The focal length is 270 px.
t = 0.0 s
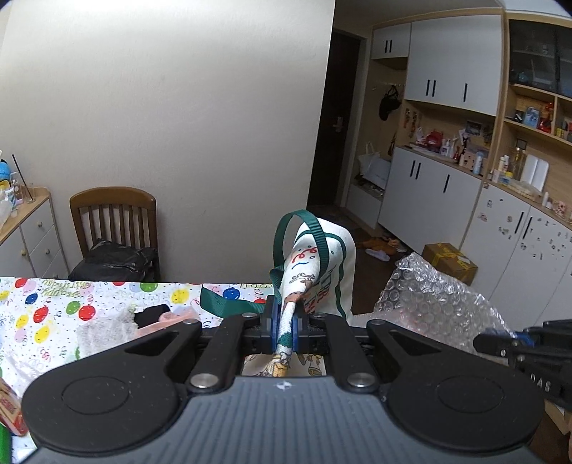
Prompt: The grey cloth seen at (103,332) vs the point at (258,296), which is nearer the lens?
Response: the grey cloth seen at (103,332)

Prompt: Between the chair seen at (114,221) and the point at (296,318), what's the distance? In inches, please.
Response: ~48.3 inches

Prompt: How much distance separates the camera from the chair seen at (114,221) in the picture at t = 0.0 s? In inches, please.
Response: ~41.4 inches

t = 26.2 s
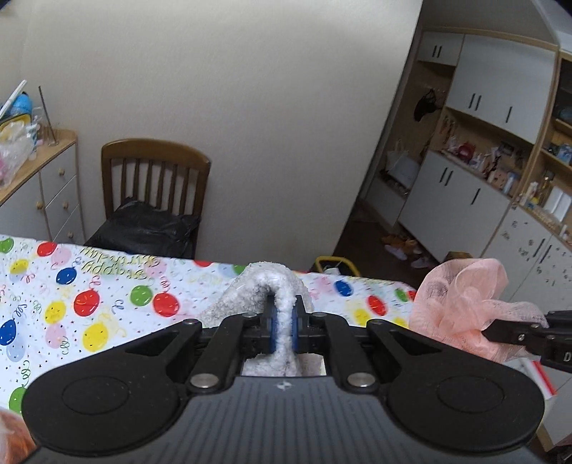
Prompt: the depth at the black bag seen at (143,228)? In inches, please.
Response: ~33.4 inches

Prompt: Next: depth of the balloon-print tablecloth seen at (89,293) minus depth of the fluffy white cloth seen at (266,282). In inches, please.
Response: ~6.7 inches

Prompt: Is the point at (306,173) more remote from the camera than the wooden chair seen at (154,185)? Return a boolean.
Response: true

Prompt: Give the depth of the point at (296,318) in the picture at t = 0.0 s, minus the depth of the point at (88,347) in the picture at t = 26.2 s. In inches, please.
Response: -5.6 inches

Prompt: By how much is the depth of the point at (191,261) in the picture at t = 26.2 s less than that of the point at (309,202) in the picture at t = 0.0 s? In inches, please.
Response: 104.2 inches

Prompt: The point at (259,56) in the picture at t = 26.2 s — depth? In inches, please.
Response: ~31.7 inches

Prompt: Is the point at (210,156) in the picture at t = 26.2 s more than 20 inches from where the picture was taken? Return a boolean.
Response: true

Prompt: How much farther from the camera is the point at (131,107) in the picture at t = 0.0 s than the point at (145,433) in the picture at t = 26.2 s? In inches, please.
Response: 32.8 inches

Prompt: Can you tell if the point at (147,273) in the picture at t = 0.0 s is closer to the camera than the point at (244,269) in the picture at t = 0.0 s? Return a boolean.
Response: true

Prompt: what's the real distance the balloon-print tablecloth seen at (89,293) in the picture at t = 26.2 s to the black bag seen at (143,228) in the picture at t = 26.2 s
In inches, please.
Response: ~22.8 inches

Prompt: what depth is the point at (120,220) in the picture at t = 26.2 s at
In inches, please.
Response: ~33.8 inches

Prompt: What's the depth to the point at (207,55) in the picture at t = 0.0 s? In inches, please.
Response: ~34.3 inches

